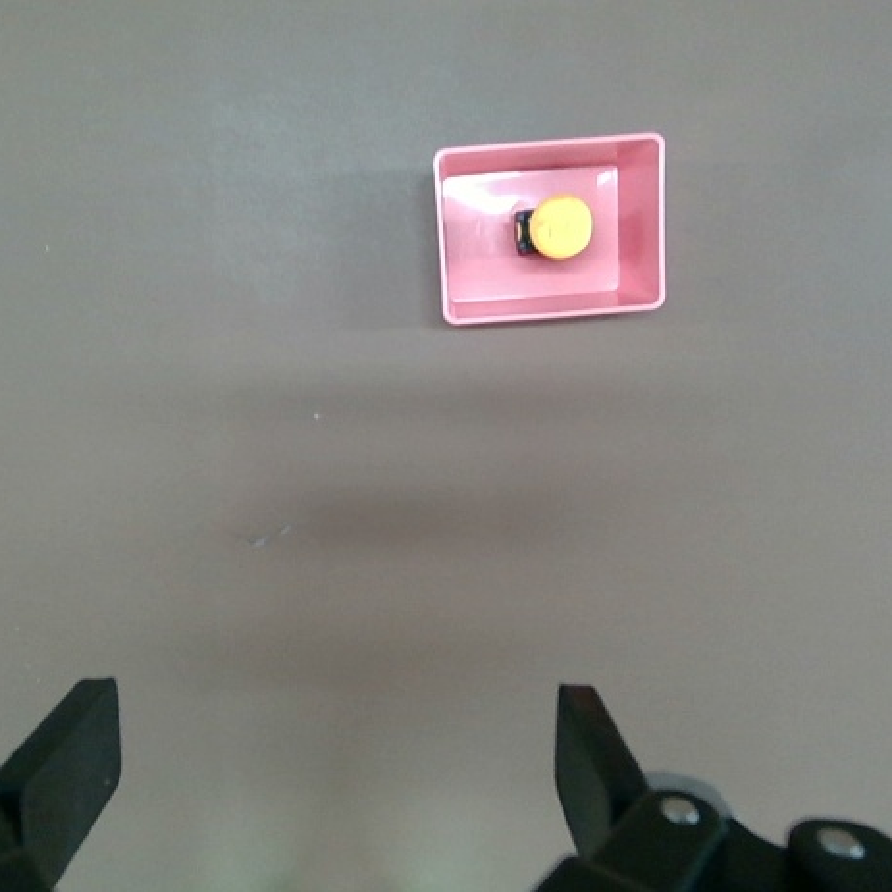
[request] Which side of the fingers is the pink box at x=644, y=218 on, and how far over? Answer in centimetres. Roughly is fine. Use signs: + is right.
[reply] 18
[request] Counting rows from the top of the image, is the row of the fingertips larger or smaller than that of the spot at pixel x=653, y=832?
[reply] smaller
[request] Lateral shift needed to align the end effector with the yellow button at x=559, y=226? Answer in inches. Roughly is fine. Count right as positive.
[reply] 5
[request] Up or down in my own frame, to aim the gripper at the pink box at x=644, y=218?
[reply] up
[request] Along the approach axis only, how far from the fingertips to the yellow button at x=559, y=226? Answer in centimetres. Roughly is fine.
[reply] 32
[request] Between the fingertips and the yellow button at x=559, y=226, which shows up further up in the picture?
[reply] the yellow button at x=559, y=226
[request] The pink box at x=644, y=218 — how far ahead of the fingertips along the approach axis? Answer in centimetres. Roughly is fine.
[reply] 35
